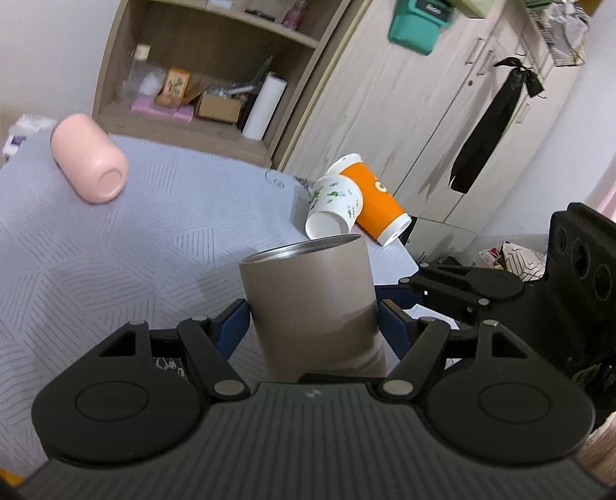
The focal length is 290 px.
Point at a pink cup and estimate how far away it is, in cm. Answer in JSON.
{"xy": [89, 162], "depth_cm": 19.1}
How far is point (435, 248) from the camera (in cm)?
129.4
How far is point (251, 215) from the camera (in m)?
0.337
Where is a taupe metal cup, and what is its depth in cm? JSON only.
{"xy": [312, 304], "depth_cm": 12.9}
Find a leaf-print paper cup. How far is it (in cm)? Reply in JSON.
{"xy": [335, 212], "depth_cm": 32.6}
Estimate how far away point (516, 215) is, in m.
1.166
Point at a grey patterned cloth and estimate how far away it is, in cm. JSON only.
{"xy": [116, 250], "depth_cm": 20.5}
